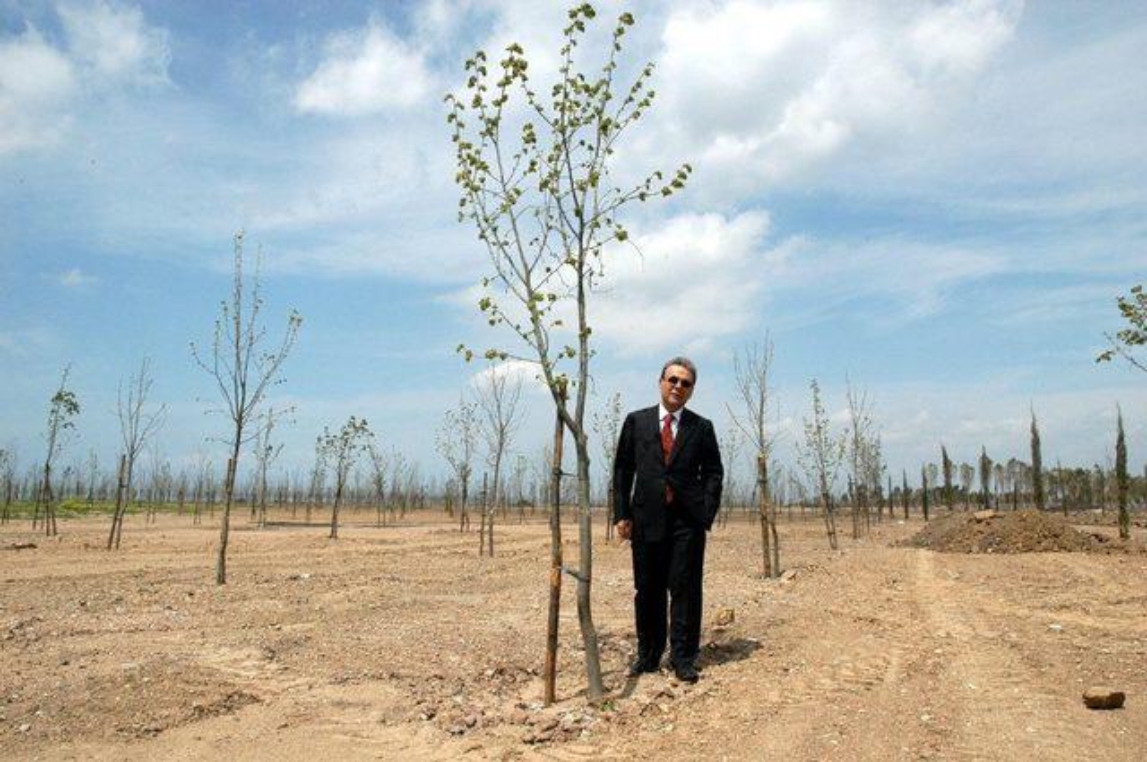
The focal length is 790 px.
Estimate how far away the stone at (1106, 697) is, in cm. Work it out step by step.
Edge pixels: (1081, 698), (1126, 698)
Actual size ~ 23.8 cm
Apparent size = 1126 - 1081 = 45 px
Depth = focal length * actual size / apparent size = 790 * 23.8 / 45 = 417.8 cm
